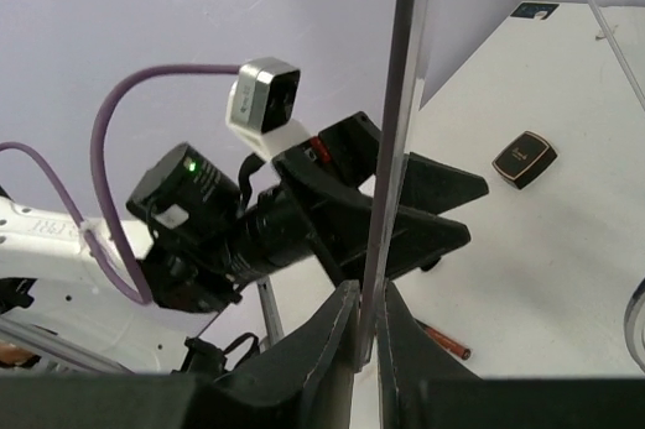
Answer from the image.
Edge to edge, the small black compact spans 6.7 centimetres.
